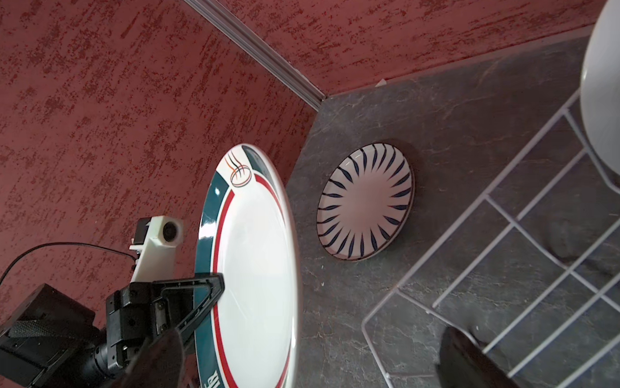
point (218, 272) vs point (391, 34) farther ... Point (391, 34).
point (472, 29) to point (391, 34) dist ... 0.129 metres.
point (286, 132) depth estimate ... 0.802 metres.
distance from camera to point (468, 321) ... 0.336 metres.
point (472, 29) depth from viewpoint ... 0.449 metres.
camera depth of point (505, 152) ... 0.378 metres.
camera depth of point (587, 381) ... 0.256 metres.
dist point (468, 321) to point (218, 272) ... 0.271 metres.
